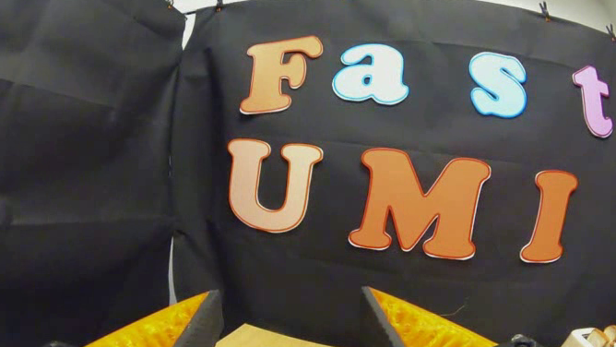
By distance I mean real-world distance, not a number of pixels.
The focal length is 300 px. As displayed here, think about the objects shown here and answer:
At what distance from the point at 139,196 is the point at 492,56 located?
1.272 metres

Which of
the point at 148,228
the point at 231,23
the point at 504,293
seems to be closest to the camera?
the point at 504,293

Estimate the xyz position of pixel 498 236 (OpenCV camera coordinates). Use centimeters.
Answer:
(53.7, 20.2, 68.6)

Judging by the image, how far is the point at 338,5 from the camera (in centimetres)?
91.9

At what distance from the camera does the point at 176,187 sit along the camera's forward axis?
1.040m

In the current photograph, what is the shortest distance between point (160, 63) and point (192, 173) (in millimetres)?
501

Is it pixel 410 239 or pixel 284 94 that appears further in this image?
pixel 284 94

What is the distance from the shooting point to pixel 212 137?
3.427 ft

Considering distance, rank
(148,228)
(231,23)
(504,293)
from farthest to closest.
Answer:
(231,23), (148,228), (504,293)

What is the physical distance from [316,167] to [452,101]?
464 millimetres

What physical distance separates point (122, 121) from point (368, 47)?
2.759 ft

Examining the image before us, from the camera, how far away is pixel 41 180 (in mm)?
511

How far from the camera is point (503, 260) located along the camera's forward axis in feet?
2.210

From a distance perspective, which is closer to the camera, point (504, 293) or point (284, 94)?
point (504, 293)

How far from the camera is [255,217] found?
923mm

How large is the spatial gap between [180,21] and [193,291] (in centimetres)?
129.8

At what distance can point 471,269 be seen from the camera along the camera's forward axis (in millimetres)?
700

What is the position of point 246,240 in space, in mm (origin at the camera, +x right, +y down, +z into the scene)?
(-203, 256, 950)

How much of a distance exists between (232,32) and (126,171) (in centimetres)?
71.9

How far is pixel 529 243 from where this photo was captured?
0.651 metres

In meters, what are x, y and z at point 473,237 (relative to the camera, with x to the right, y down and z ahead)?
(0.461, 0.202, 0.709)

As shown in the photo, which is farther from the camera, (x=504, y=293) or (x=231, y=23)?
(x=231, y=23)

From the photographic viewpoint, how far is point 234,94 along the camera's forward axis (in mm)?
970
